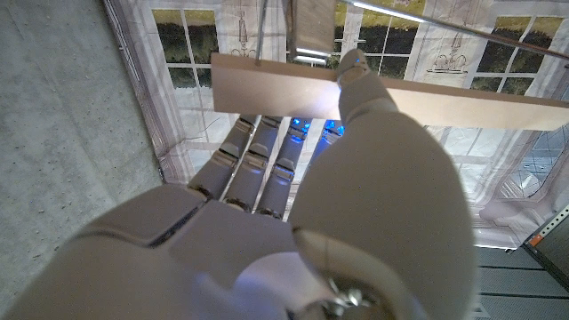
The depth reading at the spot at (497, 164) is 68.0 cm.
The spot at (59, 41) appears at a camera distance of 46.5 cm.
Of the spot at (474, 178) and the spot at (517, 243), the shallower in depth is the spot at (474, 178).
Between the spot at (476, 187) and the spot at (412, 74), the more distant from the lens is the spot at (476, 187).
